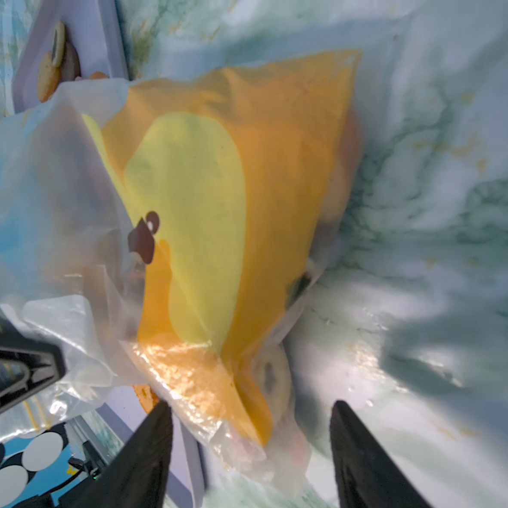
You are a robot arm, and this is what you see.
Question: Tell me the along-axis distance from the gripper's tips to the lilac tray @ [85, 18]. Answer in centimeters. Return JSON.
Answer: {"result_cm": 17.8}

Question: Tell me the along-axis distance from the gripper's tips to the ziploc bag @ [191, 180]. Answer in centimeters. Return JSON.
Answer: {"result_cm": 2.4}

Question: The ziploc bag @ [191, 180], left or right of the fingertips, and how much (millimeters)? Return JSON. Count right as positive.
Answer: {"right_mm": -16}

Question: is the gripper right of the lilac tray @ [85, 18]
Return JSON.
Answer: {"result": true}

